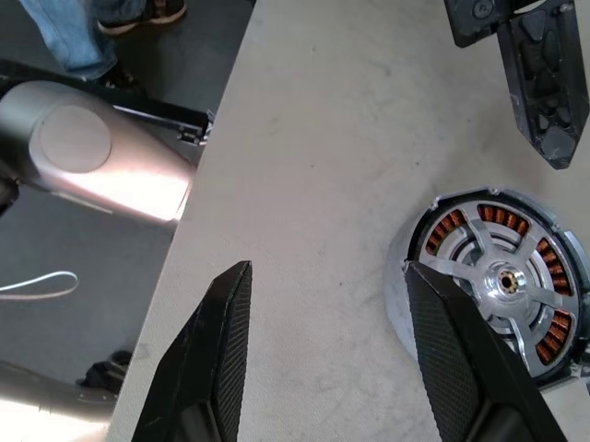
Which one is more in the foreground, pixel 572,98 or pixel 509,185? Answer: pixel 572,98
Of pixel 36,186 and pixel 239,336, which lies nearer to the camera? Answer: pixel 239,336
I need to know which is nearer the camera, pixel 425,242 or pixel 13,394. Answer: pixel 425,242
